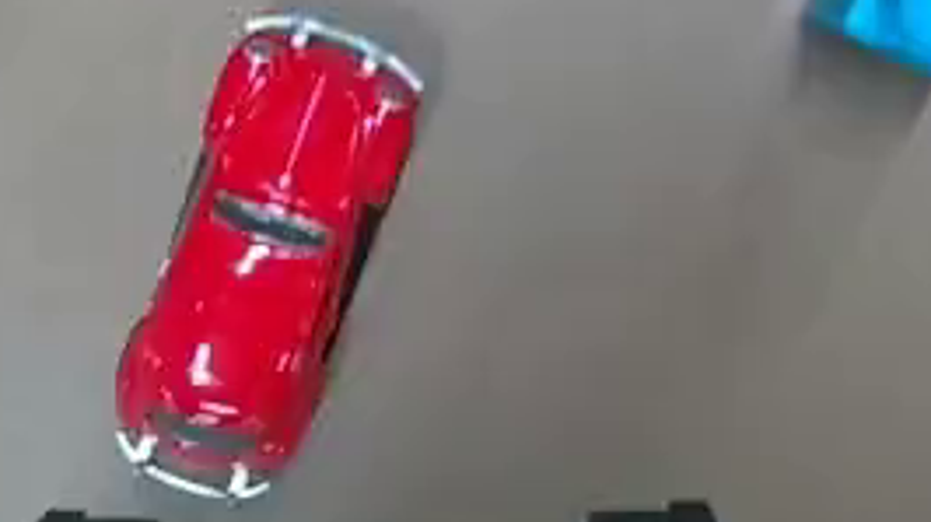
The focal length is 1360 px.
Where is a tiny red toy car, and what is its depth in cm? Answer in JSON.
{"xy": [316, 110], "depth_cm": 29.8}
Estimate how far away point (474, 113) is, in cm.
33.1
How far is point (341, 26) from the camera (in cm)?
32.7
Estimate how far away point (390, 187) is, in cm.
31.9
